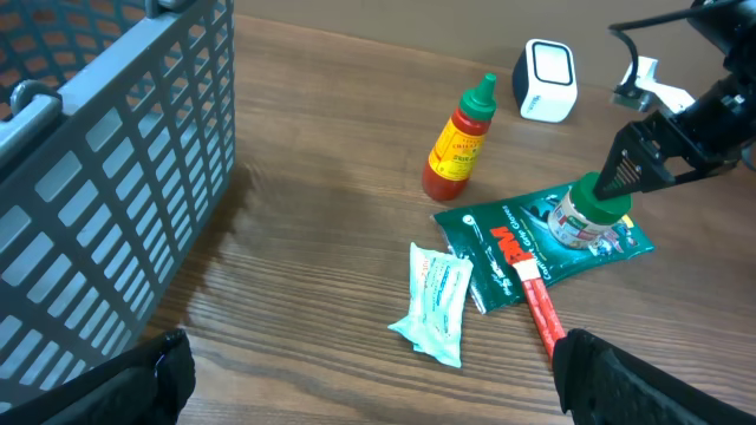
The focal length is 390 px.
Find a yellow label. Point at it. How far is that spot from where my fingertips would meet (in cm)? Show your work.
Where the fingertips would meet: at (375, 349), depth ≈ 9.5 cm
Yellow label: at (453, 158), depth ≈ 46.9 cm
Forward = object depth − fingertip depth = 46.9 − 9.5 = 37.4 cm
Right of the fingertips ≈ 9.0 cm
Down from the fingertips ≈ -10.1 cm
Straight-line distance = √(forward² + right² + down²) = √(37.4² + 9.0² + (-10.1)²) = 39.8 cm
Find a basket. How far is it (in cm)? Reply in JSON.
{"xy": [116, 66], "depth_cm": 18.7}
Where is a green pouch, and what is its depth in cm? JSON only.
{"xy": [517, 213], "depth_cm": 52.2}
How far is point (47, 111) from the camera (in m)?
0.15
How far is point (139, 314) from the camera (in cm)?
33.4
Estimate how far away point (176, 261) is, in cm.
38.1
